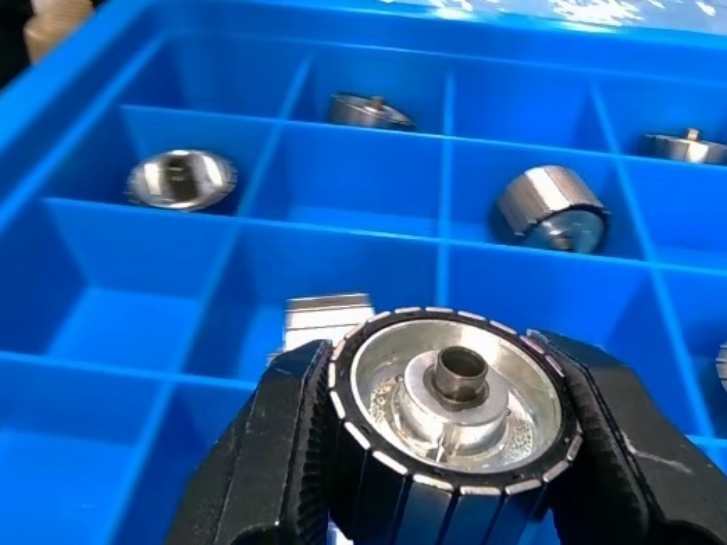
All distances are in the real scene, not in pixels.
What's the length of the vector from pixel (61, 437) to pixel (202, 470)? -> 86 mm
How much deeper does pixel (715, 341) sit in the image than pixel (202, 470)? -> 91 mm
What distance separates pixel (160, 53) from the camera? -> 205 mm
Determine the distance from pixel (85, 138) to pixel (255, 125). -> 51 mm
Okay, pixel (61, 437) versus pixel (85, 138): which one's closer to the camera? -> Pixel (61, 437)
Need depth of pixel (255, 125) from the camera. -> 178 mm
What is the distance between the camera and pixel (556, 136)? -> 218 mm
